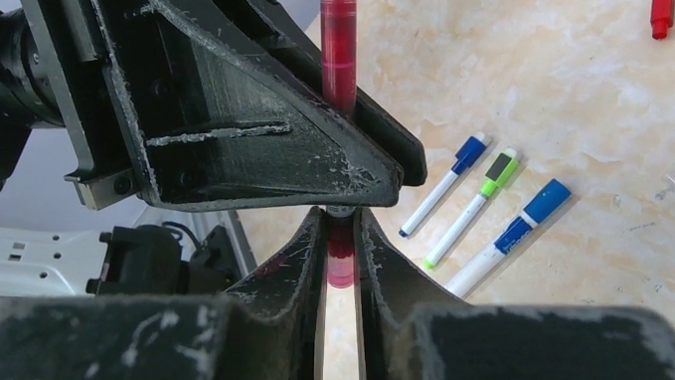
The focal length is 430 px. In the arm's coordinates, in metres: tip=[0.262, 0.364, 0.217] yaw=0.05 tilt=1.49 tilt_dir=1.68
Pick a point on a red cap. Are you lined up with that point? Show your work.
Red cap: at (663, 13)
Where the gripper would land if lowered vertically: (343, 215)
Offset right in the image ≈ 0.138 m
Offset up in the image ≈ 0.179 m
Image right, in the arm's axes = (cos(yaw), sin(yaw)) = (cos(0.05), sin(0.05)) = (0.999, 0.050)
Image up, in the arm's axes = (-sin(yaw), cos(yaw)) = (-0.050, 0.999)
Move = offset right * image right + offset up * image up = 0.138 * (0.999, 0.050) + 0.179 * (-0.050, 0.999) = (0.129, 0.186) m
New position = tip + move = (0.262, 0.364) + (0.129, 0.186) = (0.391, 0.550) m
Length of the move = sqrt(0.129^2 + 0.186^2) = 0.226 m
Lined up (within 0.02 m)? 0.226 >= 0.02, so no
